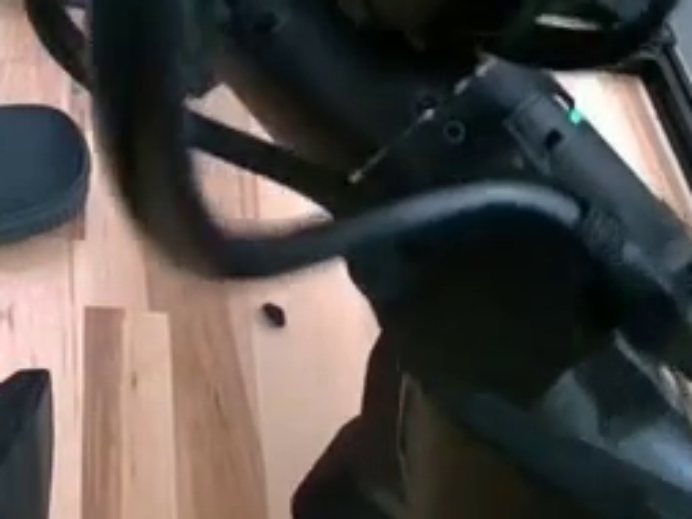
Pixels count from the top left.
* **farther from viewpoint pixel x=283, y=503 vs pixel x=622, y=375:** Pixel x=283, y=503.
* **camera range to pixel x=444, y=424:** 95mm.
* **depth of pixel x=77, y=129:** 455mm.
